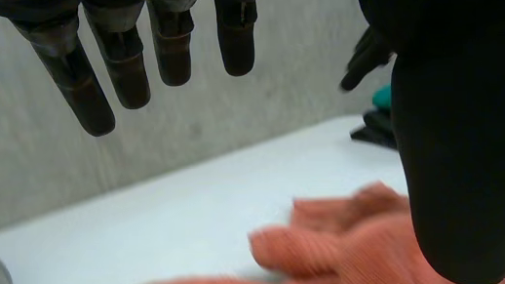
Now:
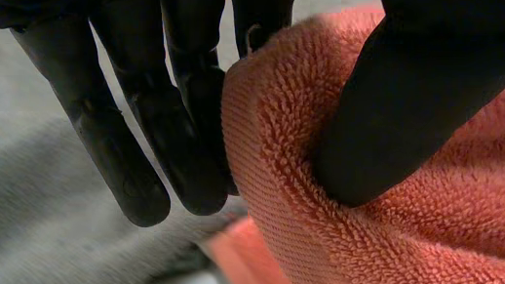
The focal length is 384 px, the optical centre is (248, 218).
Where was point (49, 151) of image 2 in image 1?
out of view
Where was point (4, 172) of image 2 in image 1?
out of view
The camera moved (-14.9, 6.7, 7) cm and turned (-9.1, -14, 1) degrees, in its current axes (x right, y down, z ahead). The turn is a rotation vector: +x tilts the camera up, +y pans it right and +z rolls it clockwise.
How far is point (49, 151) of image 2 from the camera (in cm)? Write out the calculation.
Same point in image 1: out of view, so can't triangulate
Depth by eye: about 28.1 cm
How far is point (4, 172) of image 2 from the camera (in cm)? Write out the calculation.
Same point in image 1: out of view, so can't triangulate
Depth by eye: about 27.2 cm
